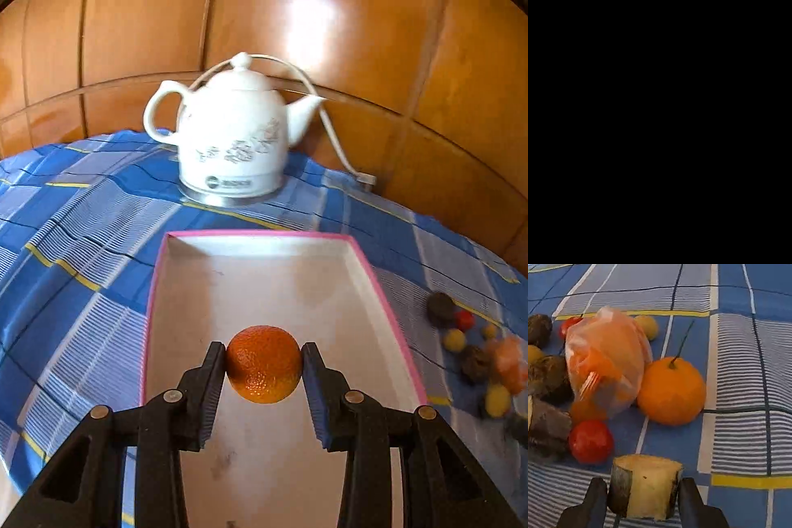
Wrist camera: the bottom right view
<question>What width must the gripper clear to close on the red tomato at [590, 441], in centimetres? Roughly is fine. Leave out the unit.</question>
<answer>3</answer>
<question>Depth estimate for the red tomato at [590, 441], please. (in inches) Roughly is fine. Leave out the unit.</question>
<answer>6</answer>
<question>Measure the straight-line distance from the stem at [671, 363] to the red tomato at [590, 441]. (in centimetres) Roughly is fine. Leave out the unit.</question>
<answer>6</answer>
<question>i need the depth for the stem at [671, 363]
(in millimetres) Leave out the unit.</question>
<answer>149</answer>
